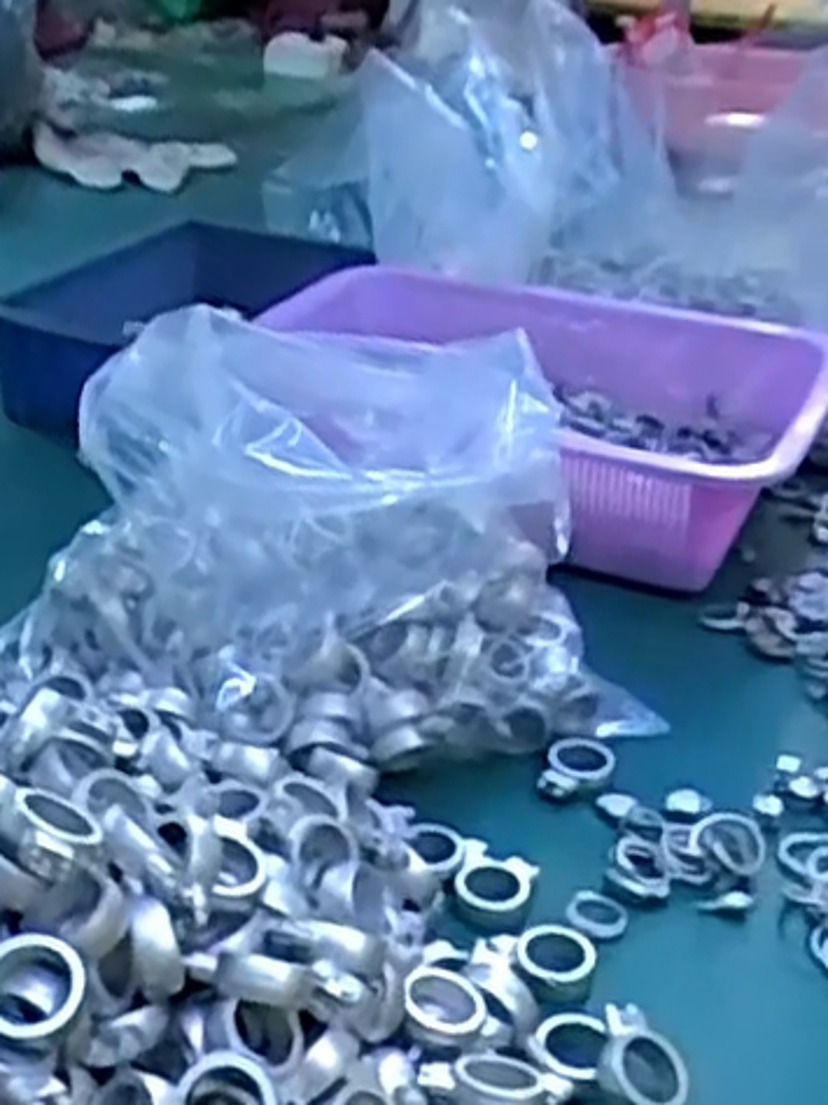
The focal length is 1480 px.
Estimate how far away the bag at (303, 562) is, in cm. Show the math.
Edge pixels: (19, 632), (579, 632)
Physical size ~ 21.5 cm
Apparent size = 579 - 19 = 560 px
Distance from the camera = focal length * physical size / apparent size = 1480 * 21.5 / 560 = 56.8 cm
